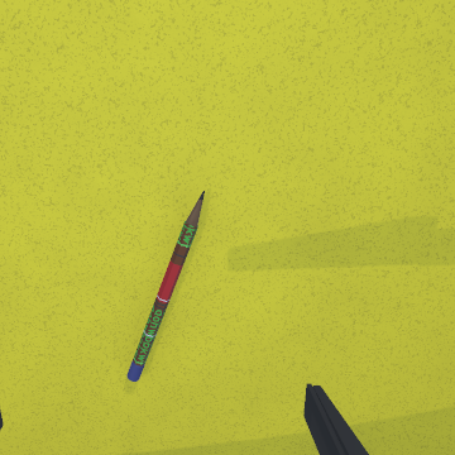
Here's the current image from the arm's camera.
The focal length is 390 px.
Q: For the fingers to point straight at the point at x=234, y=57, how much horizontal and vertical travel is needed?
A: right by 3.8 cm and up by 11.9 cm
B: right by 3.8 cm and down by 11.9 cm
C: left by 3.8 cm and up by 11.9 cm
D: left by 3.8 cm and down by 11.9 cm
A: A
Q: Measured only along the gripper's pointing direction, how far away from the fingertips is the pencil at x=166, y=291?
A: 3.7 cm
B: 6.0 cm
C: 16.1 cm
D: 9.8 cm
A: D
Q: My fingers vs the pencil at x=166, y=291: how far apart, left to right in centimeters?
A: right by 0.3 cm
